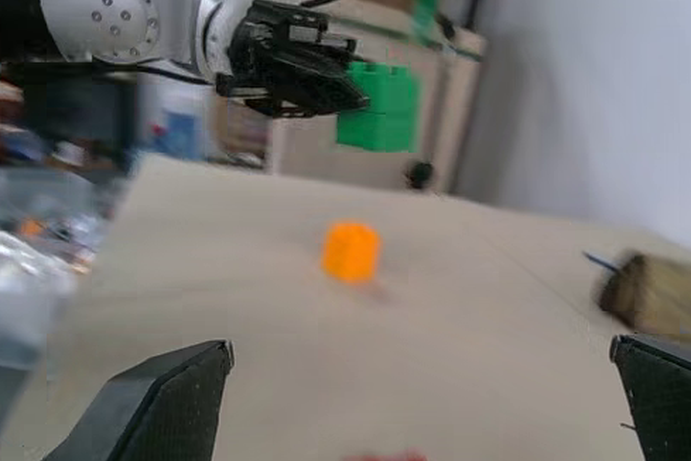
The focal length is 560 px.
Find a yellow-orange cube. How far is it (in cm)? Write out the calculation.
Location: (349, 249)
Opposite edges: (345, 282), (355, 222)
Span in the image = √((355 − 345)² + (282 − 222)²) = 61 px
Real span ≈ 4.8 cm
Distance = focal length × real span / span in the image = 560 × 4.8 / 61 = 44.1 cm
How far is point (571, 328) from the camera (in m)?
0.447
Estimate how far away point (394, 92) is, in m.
0.366
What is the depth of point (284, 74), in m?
0.352
